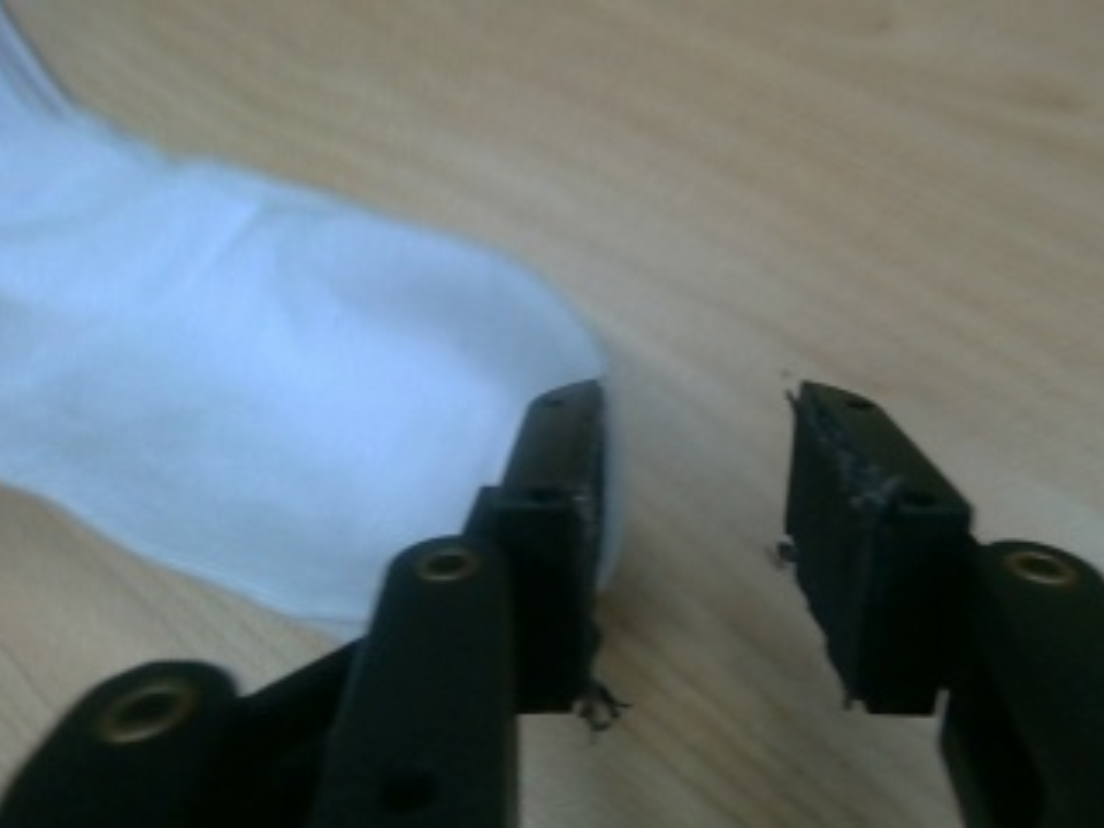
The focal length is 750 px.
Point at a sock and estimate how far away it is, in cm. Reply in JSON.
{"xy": [225, 360], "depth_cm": 15.6}
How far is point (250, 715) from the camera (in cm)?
6.1
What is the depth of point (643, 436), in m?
0.152
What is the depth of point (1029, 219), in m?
0.170
